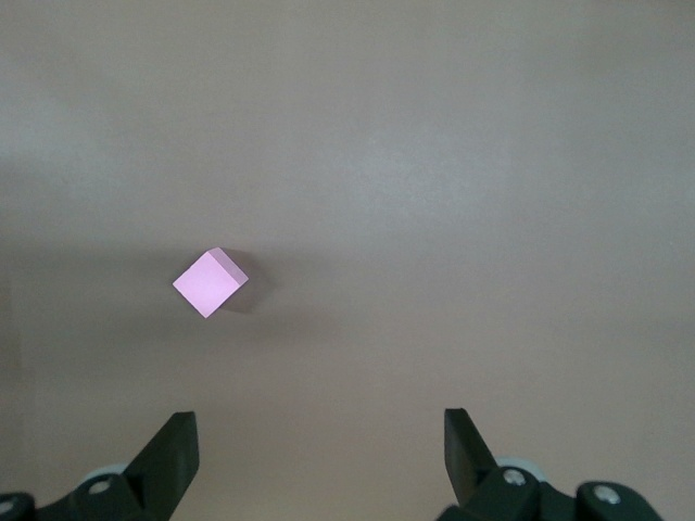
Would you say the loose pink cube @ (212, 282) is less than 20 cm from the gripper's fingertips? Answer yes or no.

No

